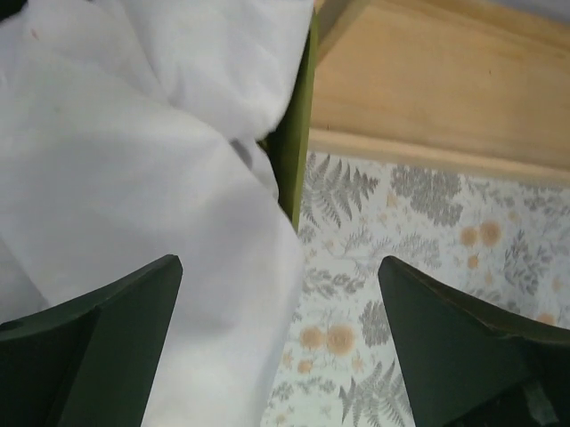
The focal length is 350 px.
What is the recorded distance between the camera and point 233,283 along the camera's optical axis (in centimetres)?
22.5

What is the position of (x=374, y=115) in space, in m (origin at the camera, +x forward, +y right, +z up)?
(0.475, 0.121, 0.143)

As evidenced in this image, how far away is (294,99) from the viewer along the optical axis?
0.978 feet

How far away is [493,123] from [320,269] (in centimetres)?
35.9

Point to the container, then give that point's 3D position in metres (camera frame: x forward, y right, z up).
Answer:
[427, 89], at (0.500, 0.205, 0.188)

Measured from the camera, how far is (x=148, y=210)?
8.74 inches

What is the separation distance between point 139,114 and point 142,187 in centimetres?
4.5

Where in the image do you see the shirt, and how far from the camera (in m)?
(134,178), 0.218 m

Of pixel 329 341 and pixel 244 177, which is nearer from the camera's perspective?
pixel 244 177

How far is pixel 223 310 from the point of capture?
21.6 cm

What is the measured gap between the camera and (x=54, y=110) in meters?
0.196

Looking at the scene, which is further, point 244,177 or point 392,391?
point 392,391

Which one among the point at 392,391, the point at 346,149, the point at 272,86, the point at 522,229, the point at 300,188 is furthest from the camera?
the point at 522,229

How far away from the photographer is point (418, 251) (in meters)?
0.494

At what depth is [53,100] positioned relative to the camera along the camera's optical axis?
0.195 m

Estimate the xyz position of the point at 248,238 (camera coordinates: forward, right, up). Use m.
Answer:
(0.238, -0.026, -0.014)

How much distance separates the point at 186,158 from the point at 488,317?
195 millimetres

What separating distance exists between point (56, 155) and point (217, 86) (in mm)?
110

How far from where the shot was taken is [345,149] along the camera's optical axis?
1.422 ft
